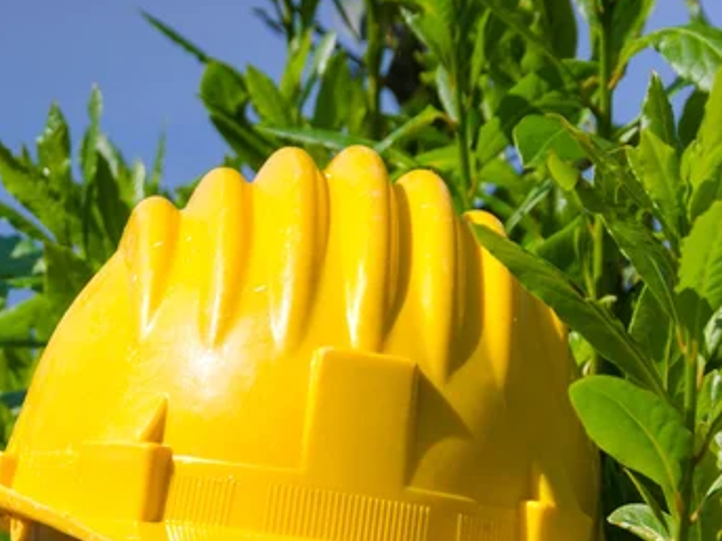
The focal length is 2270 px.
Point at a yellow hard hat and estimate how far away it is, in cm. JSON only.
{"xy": [309, 399], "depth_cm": 96.9}
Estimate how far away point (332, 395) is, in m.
0.97
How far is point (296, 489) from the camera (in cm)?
96.3
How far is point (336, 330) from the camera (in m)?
0.98
